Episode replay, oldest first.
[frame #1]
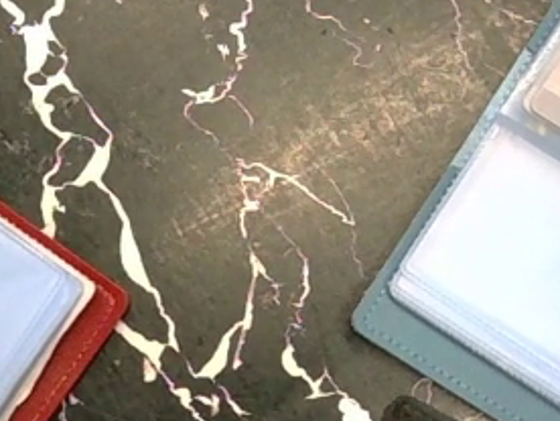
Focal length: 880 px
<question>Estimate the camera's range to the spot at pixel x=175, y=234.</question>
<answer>roughly 0.283 m</answer>
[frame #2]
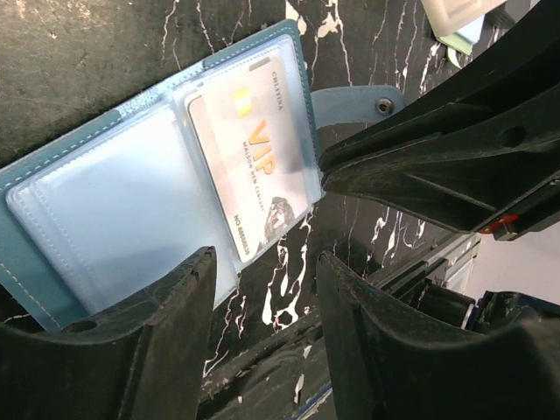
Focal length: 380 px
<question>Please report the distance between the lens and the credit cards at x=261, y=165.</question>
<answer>roughly 0.182 m</answer>
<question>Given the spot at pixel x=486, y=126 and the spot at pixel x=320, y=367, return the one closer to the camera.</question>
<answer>the spot at pixel x=486, y=126</answer>
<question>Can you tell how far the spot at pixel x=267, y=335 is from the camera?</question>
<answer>roughly 0.243 m</answer>
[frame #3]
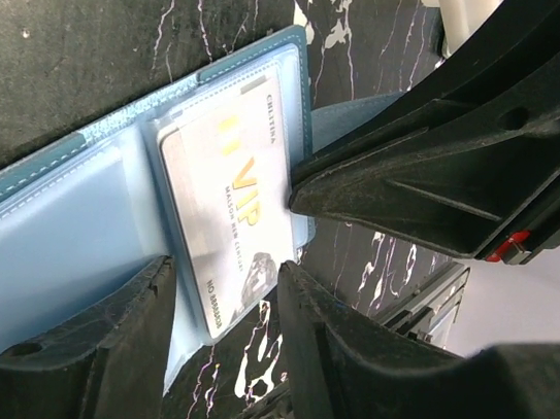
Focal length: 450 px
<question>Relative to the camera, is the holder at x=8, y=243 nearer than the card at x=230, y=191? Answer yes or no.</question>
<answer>yes</answer>
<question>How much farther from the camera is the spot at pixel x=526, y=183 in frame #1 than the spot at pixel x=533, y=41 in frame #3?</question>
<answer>0.112 m</answer>
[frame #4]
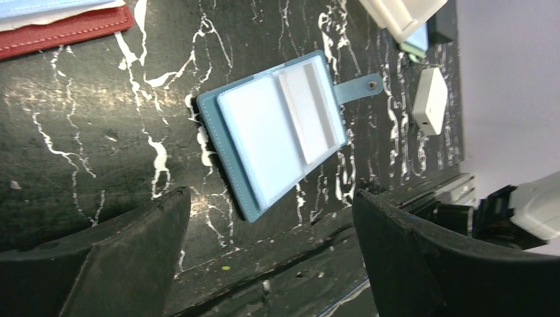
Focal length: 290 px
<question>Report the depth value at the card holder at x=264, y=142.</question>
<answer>roughly 0.229 m</answer>
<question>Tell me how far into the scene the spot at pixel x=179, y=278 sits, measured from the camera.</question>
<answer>roughly 0.194 m</answer>
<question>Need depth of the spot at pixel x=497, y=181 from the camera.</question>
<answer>roughly 0.668 m</answer>
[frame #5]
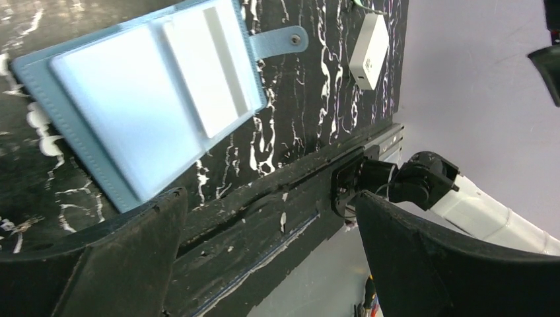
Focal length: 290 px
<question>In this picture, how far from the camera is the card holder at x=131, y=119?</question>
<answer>roughly 0.171 m</answer>
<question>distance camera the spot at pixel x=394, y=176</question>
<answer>roughly 0.475 m</answer>
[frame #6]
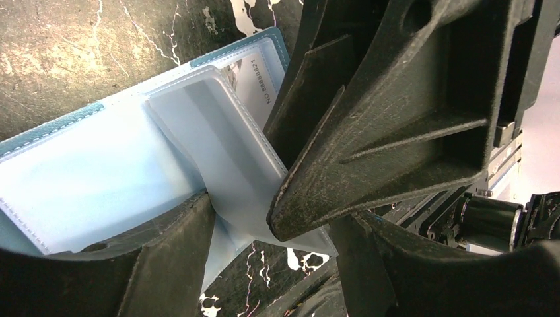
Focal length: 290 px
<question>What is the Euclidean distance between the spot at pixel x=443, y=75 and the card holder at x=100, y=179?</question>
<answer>roughly 0.134 m</answer>
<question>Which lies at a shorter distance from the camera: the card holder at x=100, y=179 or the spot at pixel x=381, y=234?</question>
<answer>the spot at pixel x=381, y=234</answer>
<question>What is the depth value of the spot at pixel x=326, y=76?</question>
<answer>roughly 0.116 m</answer>
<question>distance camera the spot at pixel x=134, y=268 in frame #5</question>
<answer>roughly 0.094 m</answer>
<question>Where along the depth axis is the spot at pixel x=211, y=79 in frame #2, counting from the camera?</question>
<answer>roughly 0.148 m</answer>
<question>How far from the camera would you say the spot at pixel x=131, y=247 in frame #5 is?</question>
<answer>roughly 0.093 m</answer>
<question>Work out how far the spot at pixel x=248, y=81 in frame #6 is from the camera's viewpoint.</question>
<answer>roughly 0.153 m</answer>
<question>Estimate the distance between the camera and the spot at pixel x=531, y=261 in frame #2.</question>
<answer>roughly 0.632 m</answer>
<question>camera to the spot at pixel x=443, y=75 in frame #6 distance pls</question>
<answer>roughly 0.096 m</answer>
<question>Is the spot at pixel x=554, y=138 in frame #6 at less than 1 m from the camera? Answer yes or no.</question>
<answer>yes</answer>
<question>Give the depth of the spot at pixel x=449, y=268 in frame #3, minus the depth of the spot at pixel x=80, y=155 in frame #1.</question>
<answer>0.389 m</answer>
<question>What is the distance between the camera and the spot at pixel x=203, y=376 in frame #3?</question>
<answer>roughly 0.189 m</answer>
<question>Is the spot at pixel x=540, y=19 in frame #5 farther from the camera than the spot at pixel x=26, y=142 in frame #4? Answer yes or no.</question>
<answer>yes</answer>
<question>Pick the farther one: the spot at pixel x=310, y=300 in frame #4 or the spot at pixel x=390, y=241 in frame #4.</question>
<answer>the spot at pixel x=310, y=300 in frame #4</answer>
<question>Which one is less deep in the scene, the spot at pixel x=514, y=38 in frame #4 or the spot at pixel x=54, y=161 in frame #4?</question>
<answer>the spot at pixel x=54, y=161 in frame #4</answer>
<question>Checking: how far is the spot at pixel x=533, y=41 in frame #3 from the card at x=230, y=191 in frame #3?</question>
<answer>roughly 0.115 m</answer>
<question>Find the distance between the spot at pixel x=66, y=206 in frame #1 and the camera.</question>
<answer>roughly 0.284 m</answer>
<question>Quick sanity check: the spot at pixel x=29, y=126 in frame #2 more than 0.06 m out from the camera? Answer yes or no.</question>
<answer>yes</answer>
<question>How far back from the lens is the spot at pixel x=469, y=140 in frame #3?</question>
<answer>roughly 0.158 m</answer>
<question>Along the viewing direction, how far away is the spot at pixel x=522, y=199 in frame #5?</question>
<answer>roughly 0.612 m</answer>
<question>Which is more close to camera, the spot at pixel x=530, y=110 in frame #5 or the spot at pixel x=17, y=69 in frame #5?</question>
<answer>the spot at pixel x=17, y=69 in frame #5</answer>
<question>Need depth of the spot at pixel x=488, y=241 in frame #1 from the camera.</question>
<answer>roughly 0.271 m</answer>
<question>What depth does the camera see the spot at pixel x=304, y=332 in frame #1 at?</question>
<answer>roughly 0.278 m</answer>
